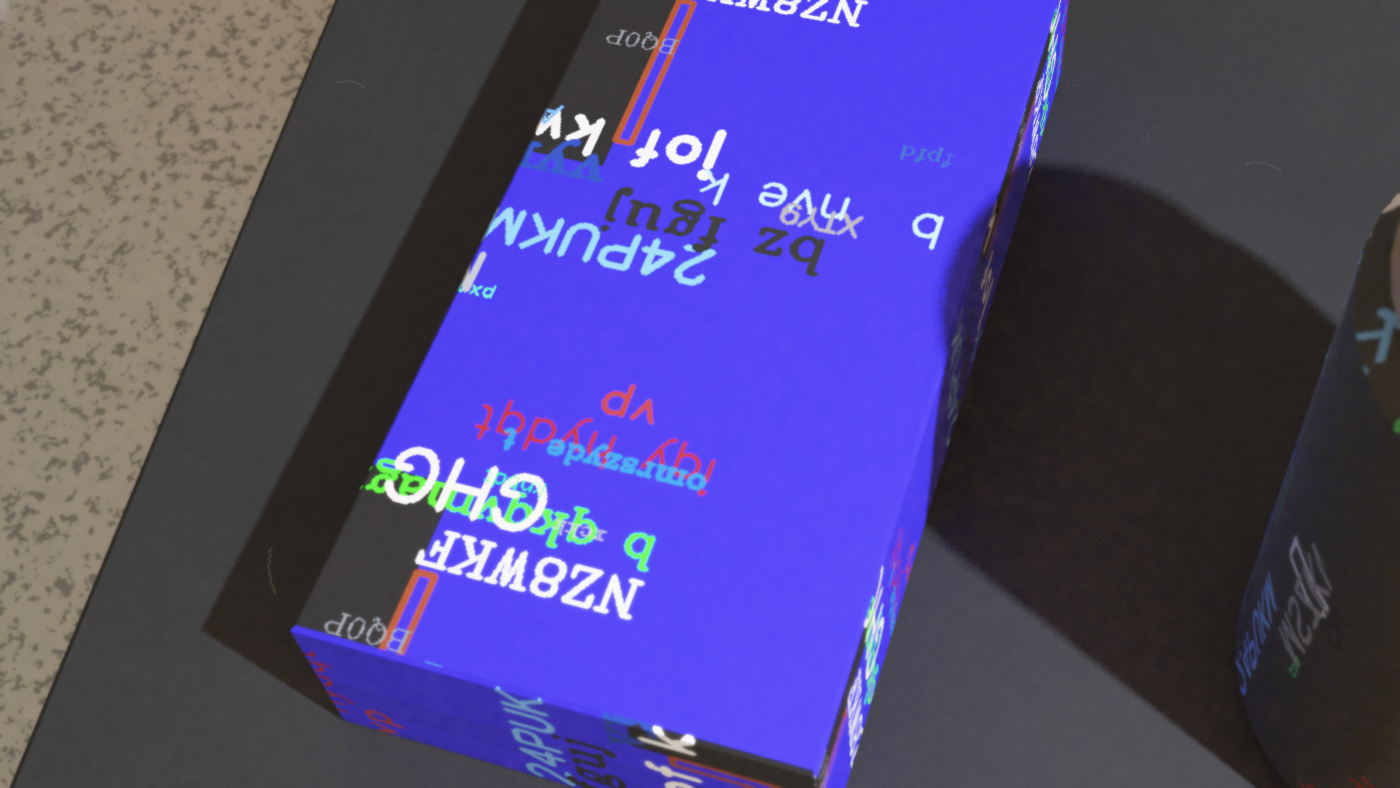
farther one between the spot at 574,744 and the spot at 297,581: The spot at 297,581
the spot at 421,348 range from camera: 370mm
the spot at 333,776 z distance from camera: 321mm
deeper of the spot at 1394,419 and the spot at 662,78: The spot at 662,78
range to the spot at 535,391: 317mm
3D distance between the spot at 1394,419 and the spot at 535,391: 146mm
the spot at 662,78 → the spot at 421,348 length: 72mm
